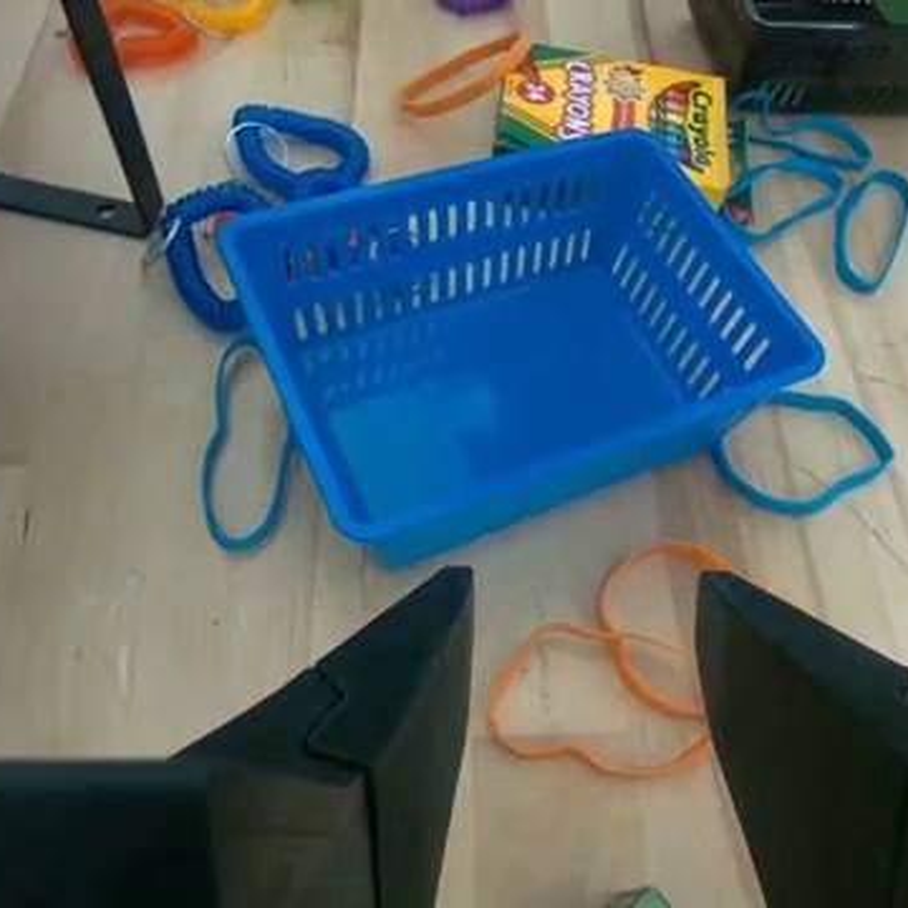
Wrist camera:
What is the Euclidean distance from the gripper fingertips to the blue tray at (x=508, y=329) (cm)? A rough figure will do. Digits only.
21

